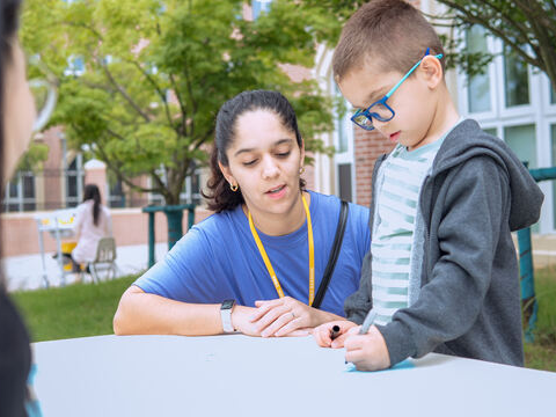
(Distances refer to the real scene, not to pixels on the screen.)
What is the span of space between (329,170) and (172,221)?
5724mm

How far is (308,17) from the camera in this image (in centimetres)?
725

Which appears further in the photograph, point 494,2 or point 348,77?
point 494,2

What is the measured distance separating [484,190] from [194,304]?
1042 millimetres

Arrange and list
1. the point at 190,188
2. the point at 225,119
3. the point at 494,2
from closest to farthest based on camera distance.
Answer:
the point at 225,119, the point at 494,2, the point at 190,188

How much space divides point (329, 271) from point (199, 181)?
2279cm

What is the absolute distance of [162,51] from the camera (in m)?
6.83

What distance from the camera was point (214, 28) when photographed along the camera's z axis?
698 cm

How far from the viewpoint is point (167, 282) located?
2.14 meters

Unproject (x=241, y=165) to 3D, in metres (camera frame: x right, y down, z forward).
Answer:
(-0.12, -0.14, 2.13)

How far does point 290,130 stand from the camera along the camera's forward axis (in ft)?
7.19

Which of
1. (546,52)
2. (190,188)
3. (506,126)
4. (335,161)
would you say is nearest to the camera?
(546,52)

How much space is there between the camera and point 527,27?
4.67m

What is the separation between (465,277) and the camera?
121cm

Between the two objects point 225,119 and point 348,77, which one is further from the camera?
point 225,119

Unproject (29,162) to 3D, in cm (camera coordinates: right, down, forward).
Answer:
(-805, -148, 2081)

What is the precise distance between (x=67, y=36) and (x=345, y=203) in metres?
7.43

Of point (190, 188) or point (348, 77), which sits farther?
point (190, 188)

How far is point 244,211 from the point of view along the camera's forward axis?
7.62ft

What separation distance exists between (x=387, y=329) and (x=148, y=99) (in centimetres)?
895

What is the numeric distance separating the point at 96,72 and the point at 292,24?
3344 millimetres

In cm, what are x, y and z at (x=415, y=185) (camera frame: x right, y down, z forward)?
(32, -5, 153)

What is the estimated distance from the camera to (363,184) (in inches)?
394
